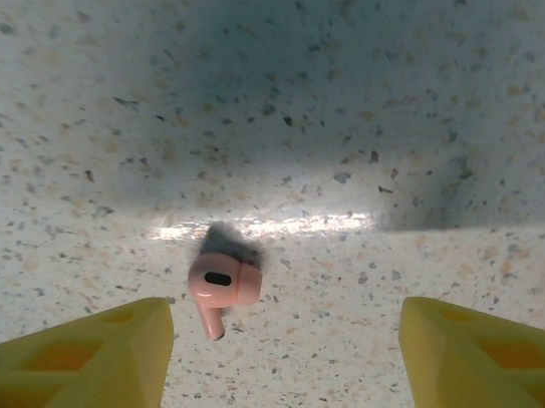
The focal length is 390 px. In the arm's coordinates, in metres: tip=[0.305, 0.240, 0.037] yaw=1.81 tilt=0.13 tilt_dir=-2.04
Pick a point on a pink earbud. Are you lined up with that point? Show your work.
Pink earbud: at (223, 282)
Spot straight below the gripper: (292, 256)
Error right in the image ~ -0.019 m
Error up in the image ~ -0.002 m
Image right, in the arm's axes = (cos(yaw), sin(yaw)) = (cos(1.81), sin(1.81)) = (-0.237, 0.972)
Image up, in the arm's axes = (-sin(yaw), cos(yaw)) = (-0.972, -0.237)
Move = error right * image right + error up * image up = -0.019 * (-0.237, 0.972) + (-0.002) * (-0.972, -0.237) = (0.006, -0.018) m
New position = tip + move = (0.305, 0.240) + (0.006, -0.018) = (0.311, 0.222) m
Distance to move = sqrt(0.006**2 + (-0.018)**2) = 0.019 m
Lined up (within 0.02 m)? 0.019 < 0.02, so yes
